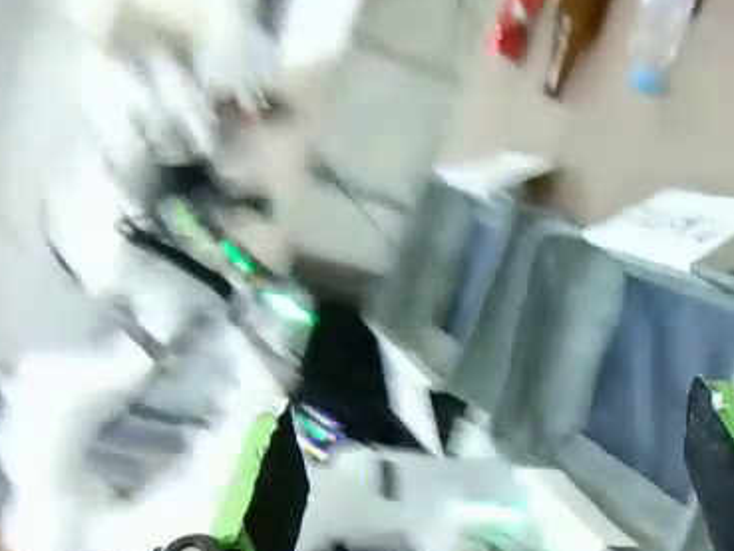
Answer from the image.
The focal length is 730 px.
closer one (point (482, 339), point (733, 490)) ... point (733, 490)
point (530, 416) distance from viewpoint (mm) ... 731
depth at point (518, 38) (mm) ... 997
